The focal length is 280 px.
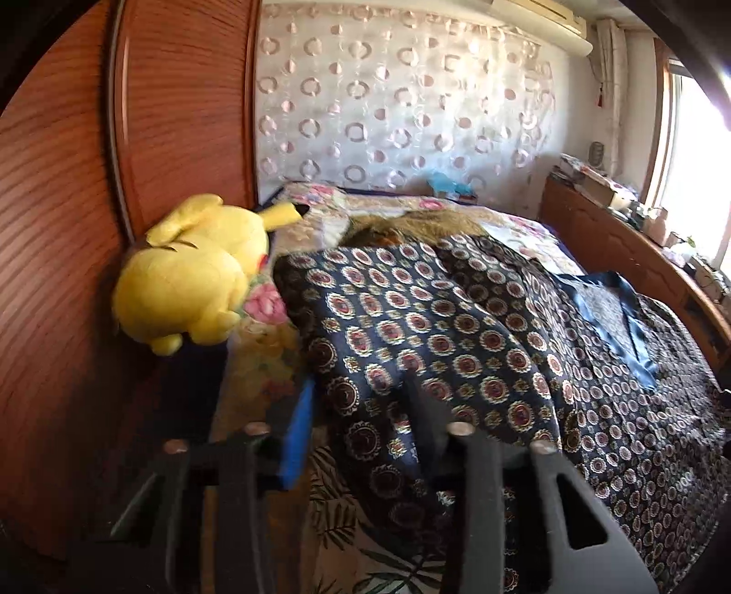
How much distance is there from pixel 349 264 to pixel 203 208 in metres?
0.461

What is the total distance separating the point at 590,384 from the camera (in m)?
0.177

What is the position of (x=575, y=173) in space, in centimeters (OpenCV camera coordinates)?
(152.8, -94.8, 137.3)

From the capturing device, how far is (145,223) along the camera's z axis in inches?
16.98

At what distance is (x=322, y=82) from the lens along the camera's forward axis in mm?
1380

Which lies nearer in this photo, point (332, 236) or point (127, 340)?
point (127, 340)

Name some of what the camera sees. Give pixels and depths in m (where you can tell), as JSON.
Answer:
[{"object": "wooden wardrobe", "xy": [69, 183]}, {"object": "yellow plush toy", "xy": [192, 279], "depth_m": 0.367}]

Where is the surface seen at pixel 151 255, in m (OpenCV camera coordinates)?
(-0.318, -0.081, 0.346)

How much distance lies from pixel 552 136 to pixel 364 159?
1473 millimetres

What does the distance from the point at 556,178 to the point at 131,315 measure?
8.121 feet

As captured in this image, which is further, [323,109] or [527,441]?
[323,109]

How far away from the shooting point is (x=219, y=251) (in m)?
0.448

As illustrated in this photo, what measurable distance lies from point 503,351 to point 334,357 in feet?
0.302

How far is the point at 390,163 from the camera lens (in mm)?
1740

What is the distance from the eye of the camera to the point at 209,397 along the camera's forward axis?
1.291 feet

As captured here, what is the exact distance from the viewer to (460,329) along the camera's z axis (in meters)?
0.150

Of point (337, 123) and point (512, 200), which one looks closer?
point (337, 123)

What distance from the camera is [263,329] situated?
1.611 feet
